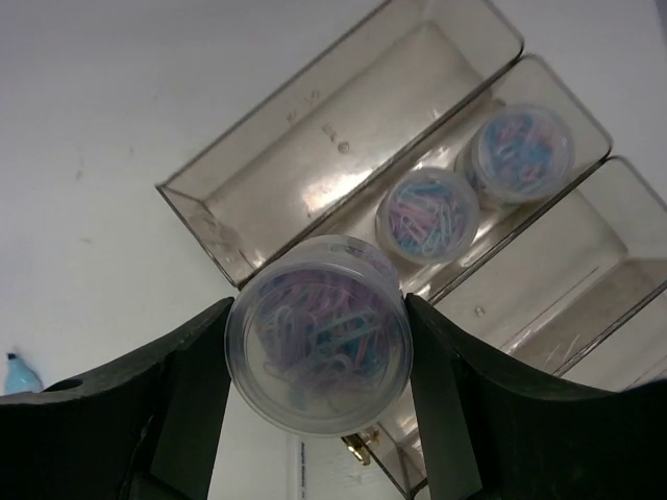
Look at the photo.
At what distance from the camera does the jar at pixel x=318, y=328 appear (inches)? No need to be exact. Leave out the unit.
5

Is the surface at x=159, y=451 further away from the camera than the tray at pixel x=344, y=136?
No

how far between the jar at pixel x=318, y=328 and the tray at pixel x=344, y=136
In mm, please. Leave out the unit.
208

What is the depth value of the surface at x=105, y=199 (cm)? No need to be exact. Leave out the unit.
31

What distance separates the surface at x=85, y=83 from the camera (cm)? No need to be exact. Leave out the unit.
31

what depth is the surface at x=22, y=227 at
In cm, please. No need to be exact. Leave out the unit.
31

